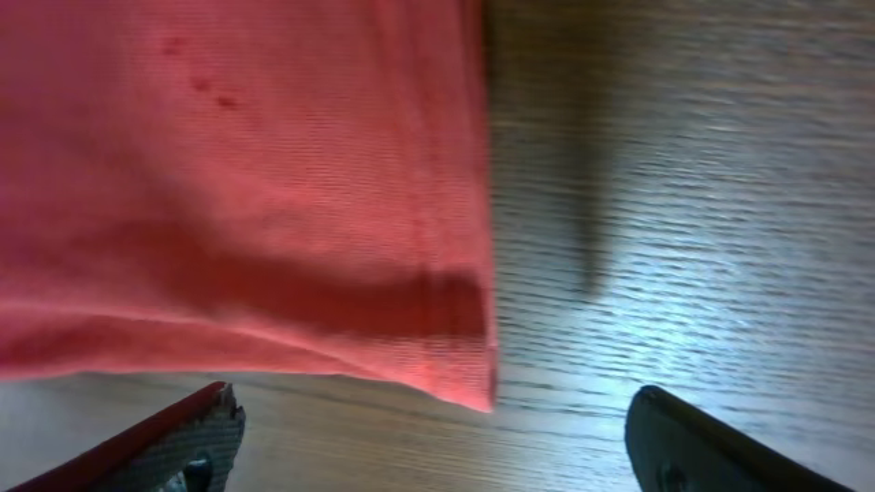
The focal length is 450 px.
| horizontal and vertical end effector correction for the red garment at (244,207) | 2 inches left, 1 inch up. |
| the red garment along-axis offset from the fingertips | 1 inch. |
